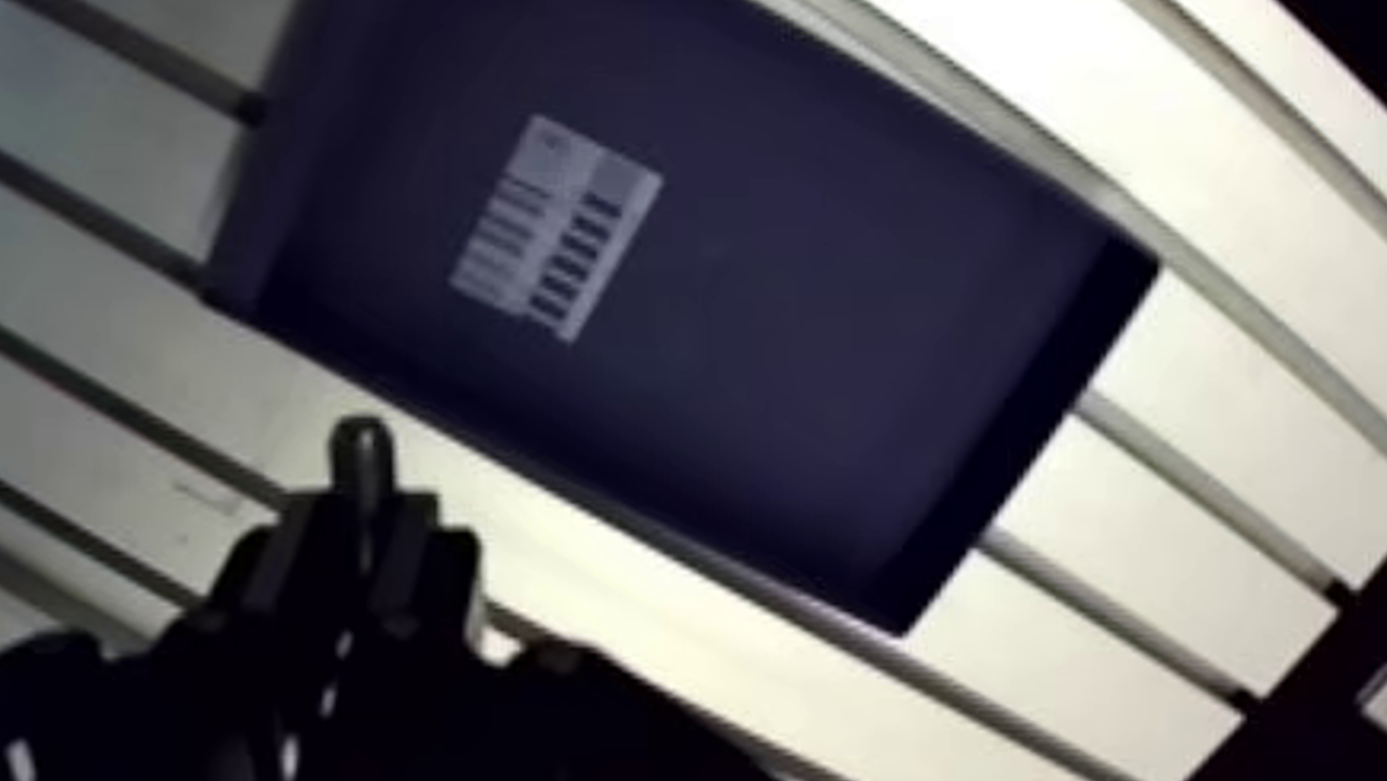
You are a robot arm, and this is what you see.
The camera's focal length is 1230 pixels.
object width the white printed label @ column 569, row 199	0.036 m.
estimated depth of the white printed label @ column 569, row 199	0.303 m.
